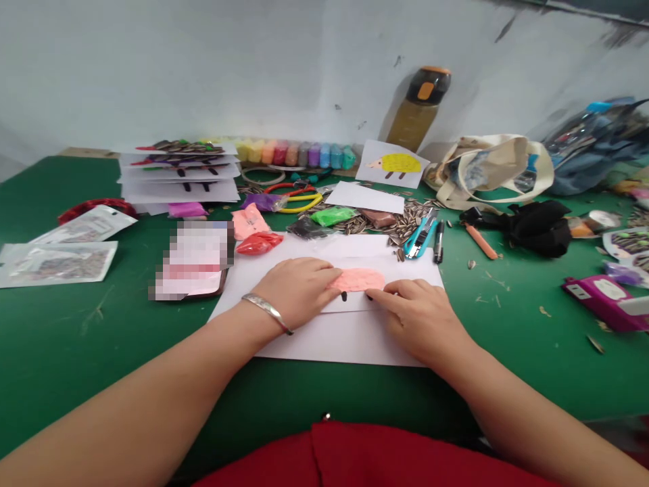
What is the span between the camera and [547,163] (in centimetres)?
37.6

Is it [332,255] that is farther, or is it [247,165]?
[247,165]

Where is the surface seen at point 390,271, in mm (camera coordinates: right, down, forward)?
(102, 56, 313)

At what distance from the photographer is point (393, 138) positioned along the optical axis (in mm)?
425

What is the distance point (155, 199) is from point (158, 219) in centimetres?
4.3

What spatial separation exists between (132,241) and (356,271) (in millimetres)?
336

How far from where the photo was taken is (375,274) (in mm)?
308

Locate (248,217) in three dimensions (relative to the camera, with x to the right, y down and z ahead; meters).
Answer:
(-0.126, -0.057, 0.362)

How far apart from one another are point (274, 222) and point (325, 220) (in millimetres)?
96

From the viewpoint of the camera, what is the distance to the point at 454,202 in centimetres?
42.8

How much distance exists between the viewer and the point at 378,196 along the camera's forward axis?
43.0 cm

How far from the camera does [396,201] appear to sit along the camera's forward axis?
0.418m

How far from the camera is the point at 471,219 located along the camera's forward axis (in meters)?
0.377

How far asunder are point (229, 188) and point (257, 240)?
0.174m

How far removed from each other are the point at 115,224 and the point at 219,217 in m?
0.137

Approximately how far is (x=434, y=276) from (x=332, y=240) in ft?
0.579

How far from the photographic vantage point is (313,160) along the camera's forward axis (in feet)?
1.508

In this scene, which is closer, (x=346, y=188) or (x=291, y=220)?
(x=291, y=220)

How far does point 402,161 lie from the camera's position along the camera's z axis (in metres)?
0.448

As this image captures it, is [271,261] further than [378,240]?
No

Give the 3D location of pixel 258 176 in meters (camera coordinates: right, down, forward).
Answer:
(-0.140, -0.191, 0.462)
